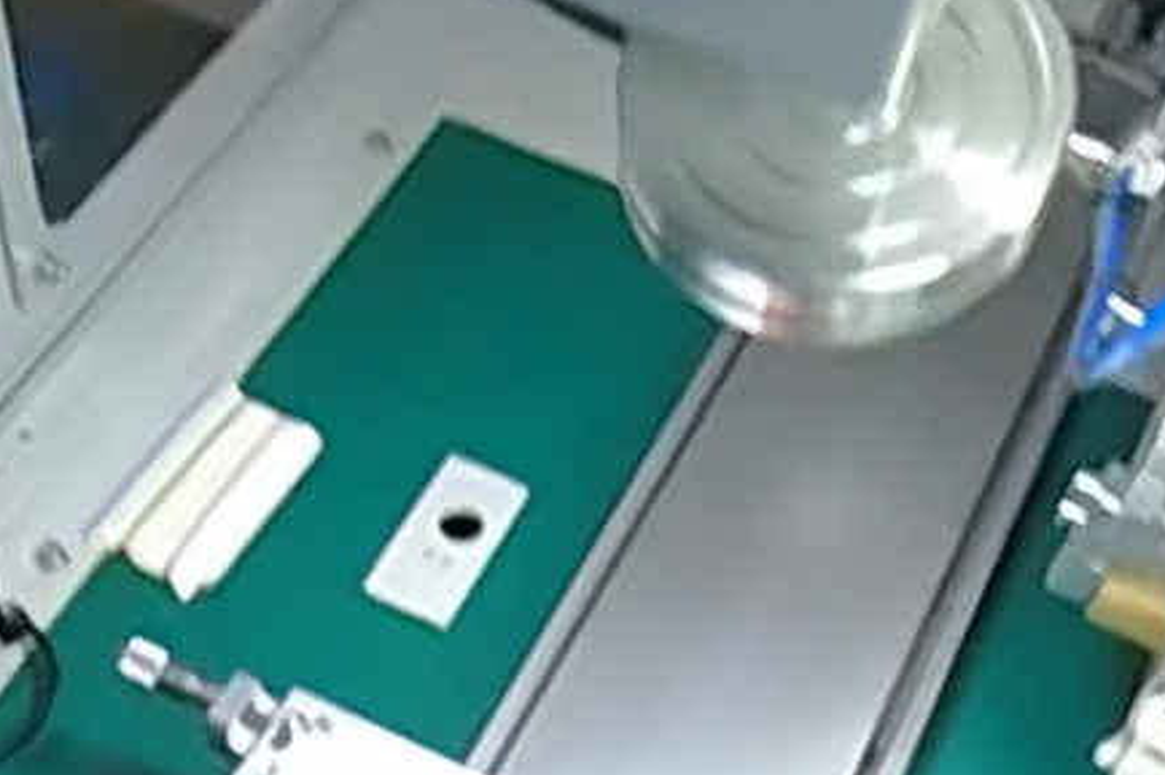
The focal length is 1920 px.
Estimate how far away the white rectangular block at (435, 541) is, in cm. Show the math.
Endpoints: (490, 466), (399, 613)
Physical size: about 7.1 cm
Apparent size = sqrt((490 - 399)^2 + (613 - 466)^2) = 173 px
Depth = focal length * physical size / apparent size = 1920 * 7.1 / 173 = 78.8 cm
